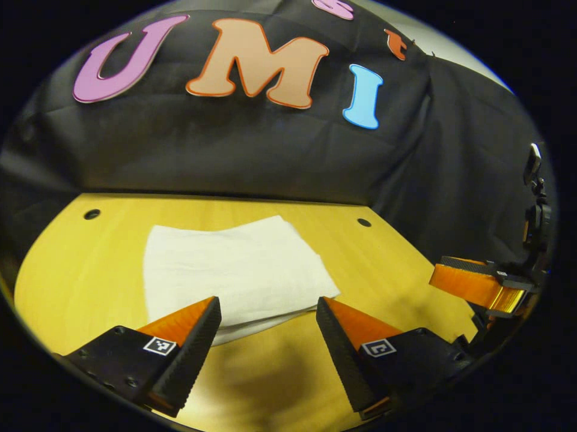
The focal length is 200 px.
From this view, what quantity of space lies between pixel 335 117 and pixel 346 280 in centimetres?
42.7

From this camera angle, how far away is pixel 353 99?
0.400m

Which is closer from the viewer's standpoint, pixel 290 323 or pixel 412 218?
pixel 290 323

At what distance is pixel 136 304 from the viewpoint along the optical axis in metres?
0.165

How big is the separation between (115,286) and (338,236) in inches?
18.22

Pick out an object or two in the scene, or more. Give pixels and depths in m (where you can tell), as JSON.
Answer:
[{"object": "trousers", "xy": [233, 270], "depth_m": 0.268}, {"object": "table", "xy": [80, 270]}]

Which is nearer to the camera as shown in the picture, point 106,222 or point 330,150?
point 106,222

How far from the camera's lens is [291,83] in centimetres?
33.1

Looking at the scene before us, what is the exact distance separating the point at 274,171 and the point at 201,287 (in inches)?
13.41

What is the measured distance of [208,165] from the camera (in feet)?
1.286

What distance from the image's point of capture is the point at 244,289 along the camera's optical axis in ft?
0.781

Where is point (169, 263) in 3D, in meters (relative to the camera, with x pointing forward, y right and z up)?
(0.242, -0.177, -0.082)

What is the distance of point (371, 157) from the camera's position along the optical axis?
531 millimetres

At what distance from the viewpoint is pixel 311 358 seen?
0.168m

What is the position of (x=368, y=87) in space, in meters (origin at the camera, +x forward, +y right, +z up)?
(0.383, 0.231, 0.402)

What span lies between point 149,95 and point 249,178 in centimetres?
33.3

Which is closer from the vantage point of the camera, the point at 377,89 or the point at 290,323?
the point at 290,323

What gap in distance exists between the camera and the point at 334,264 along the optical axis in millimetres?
355
